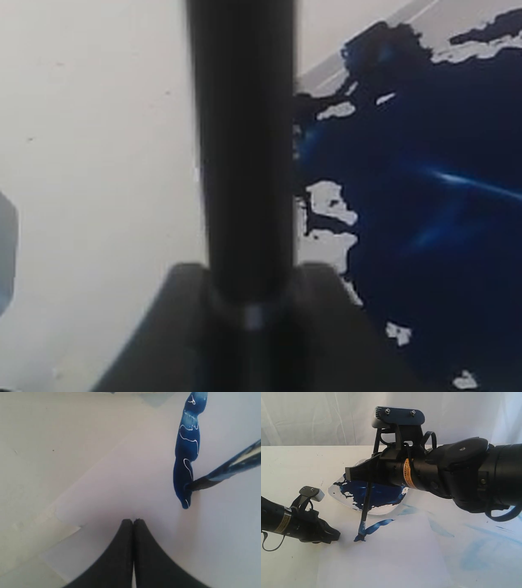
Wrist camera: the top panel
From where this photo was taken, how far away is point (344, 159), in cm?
42.2 cm
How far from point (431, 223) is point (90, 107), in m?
0.220 m
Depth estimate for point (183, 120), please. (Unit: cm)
47.2 cm
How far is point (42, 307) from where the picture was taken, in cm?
42.1 cm
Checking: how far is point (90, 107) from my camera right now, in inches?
19.6 in
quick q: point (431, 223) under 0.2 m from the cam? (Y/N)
N
